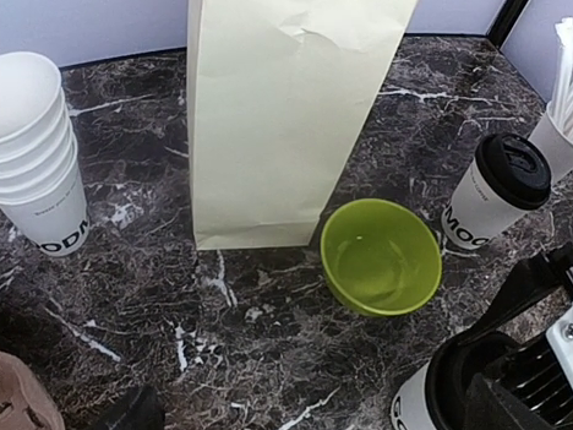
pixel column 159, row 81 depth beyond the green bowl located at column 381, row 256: 4 in
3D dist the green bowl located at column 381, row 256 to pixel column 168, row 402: 9 in
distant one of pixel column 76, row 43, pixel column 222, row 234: pixel column 76, row 43
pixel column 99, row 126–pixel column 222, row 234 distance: 8 in
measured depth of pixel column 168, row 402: 12 in
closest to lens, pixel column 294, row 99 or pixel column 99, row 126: pixel column 294, row 99
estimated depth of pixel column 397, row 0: 8 in
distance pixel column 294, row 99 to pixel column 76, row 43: 16 in
